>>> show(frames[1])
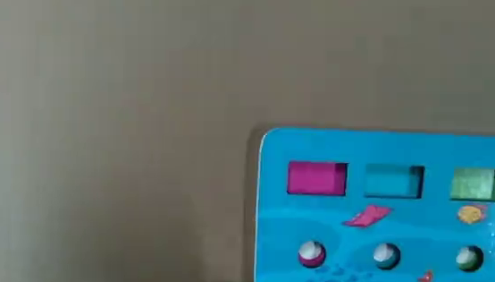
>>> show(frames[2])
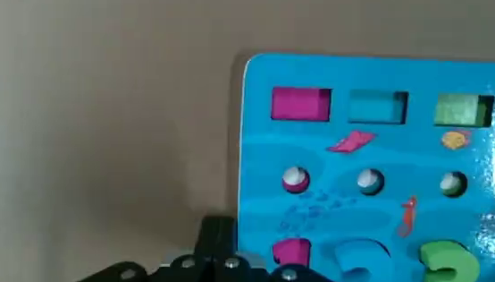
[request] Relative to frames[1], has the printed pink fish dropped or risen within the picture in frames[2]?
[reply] risen
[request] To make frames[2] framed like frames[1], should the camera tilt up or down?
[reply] up
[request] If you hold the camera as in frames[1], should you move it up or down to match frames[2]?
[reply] down
